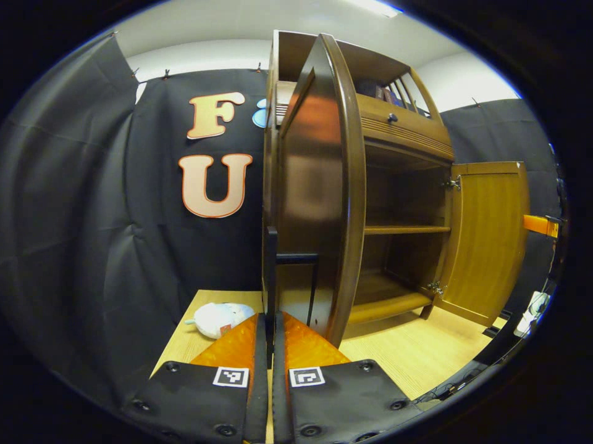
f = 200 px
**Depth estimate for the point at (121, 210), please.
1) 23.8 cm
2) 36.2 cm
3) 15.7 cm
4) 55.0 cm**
4) 55.0 cm

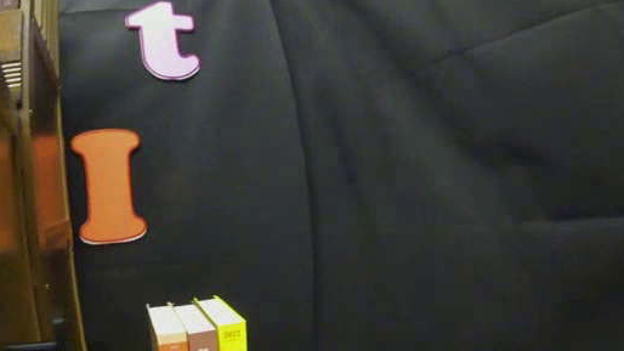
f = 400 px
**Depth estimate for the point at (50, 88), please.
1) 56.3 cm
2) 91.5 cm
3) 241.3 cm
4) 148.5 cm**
1) 56.3 cm

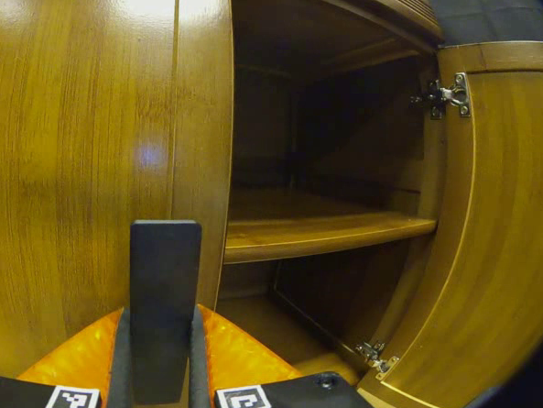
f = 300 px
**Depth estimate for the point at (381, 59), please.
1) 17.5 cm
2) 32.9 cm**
2) 32.9 cm

